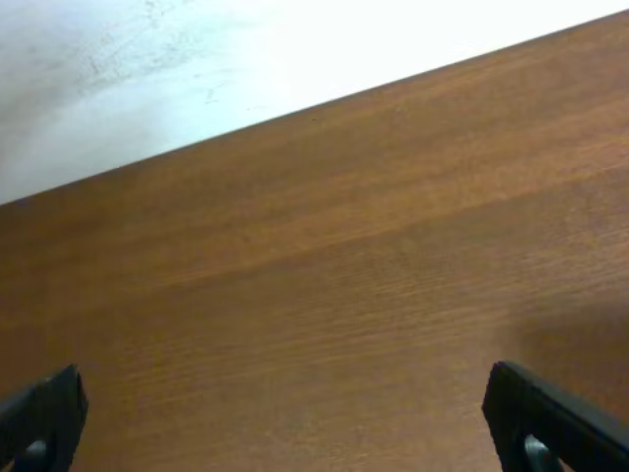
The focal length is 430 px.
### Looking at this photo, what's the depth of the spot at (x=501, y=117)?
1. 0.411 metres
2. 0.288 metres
1.

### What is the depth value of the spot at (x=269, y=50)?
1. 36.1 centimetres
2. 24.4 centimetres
1.

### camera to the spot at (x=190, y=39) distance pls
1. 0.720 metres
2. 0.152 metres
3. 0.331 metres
3.

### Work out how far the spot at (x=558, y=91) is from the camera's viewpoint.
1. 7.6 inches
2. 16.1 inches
2.

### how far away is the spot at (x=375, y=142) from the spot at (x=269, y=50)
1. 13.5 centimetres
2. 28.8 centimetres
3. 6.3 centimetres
1.

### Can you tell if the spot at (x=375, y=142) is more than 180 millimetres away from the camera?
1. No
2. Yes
2.

